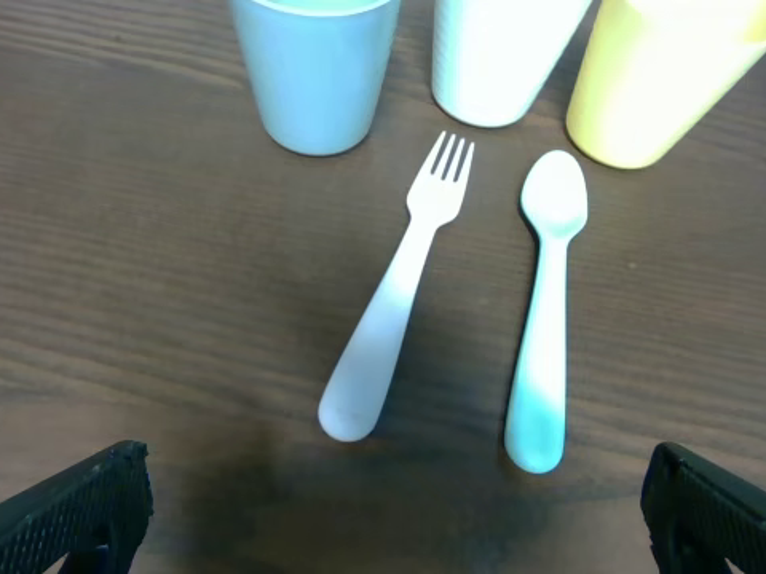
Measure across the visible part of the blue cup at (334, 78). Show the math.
True size ~ 5.9 cm
Edge pixels: (249, 78), (383, 78)
Apparent size = 383 - 249 = 134 px
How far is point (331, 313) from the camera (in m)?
0.217
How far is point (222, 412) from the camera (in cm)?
19.0
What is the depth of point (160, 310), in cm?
20.9
